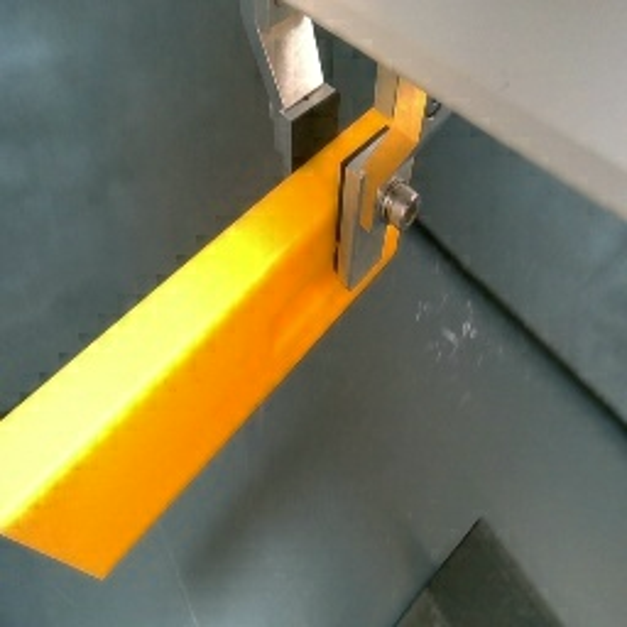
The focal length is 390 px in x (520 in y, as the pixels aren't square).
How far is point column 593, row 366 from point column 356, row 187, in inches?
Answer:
8.4 in.
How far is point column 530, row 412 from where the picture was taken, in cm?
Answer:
24.6 cm.
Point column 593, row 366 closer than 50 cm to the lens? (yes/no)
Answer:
Yes.
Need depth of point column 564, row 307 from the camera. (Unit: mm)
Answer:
254 mm.
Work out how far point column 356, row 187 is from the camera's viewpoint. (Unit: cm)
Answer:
12.2 cm.
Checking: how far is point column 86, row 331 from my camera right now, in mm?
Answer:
256 mm.
